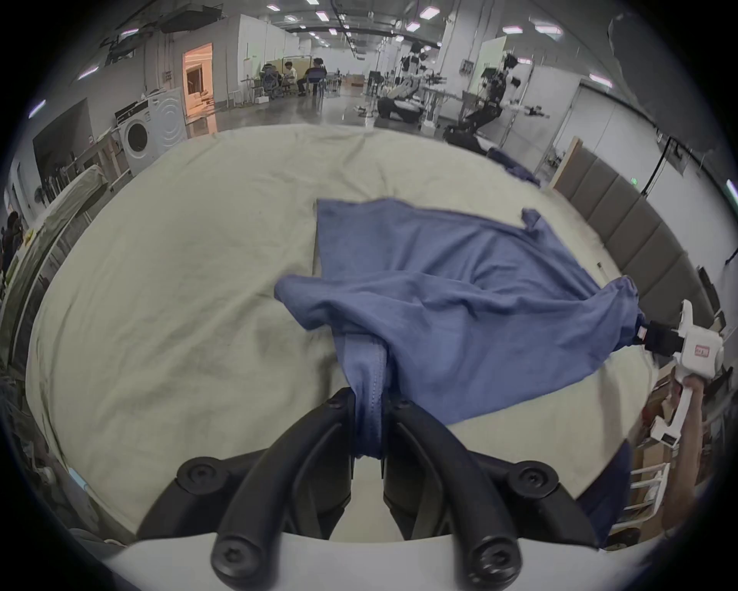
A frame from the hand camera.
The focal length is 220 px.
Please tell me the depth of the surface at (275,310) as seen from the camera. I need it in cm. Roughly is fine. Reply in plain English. The camera sees the surface at (275,310) at a depth of 21cm.
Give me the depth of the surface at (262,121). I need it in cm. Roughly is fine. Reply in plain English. Looking through the camera, the surface at (262,121) is about 244cm away.
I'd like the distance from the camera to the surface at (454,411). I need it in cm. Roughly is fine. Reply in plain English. The camera sees the surface at (454,411) at a depth of 18cm.
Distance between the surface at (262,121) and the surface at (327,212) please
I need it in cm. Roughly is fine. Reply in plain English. Straight-line distance, the surface at (262,121) to the surface at (327,212): 375cm.
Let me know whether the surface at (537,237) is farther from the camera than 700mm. nope
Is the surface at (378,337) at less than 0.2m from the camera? yep
